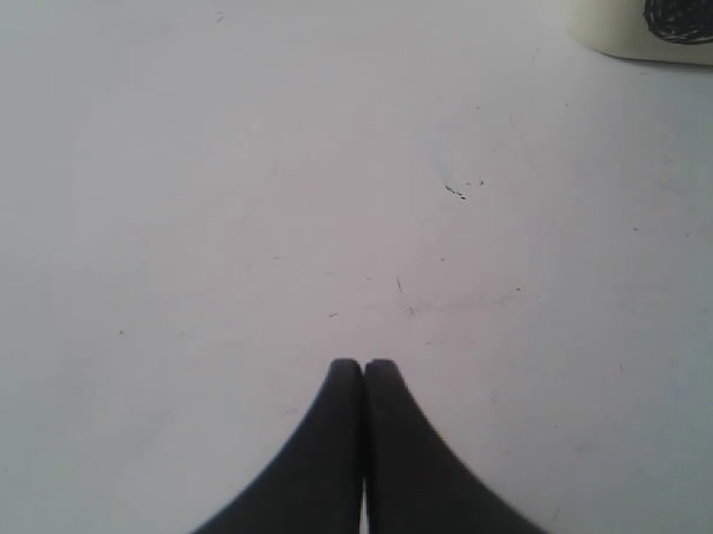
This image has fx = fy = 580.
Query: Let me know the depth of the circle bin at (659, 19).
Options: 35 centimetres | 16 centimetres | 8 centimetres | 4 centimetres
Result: 35 centimetres
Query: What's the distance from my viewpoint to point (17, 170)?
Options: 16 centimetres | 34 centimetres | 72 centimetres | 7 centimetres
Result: 34 centimetres
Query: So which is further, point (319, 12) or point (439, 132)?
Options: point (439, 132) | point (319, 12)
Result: point (319, 12)
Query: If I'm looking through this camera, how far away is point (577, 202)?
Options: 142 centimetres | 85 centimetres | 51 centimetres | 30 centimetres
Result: 30 centimetres
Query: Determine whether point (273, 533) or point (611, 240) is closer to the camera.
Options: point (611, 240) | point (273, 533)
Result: point (273, 533)
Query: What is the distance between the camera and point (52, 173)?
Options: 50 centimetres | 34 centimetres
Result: 34 centimetres
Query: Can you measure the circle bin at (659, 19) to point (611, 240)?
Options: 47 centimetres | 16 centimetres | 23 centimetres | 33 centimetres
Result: 16 centimetres
